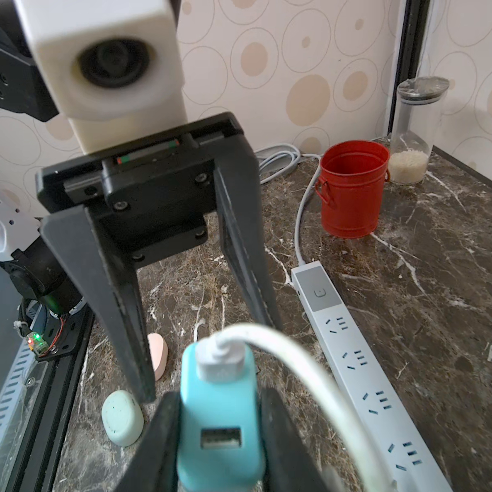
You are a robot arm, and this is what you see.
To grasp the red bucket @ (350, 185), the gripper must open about 3.8 in.
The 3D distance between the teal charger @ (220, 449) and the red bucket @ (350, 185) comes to 15.6 in.
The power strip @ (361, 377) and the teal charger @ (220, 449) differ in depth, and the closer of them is the teal charger.
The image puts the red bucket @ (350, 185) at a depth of 15.8 in.
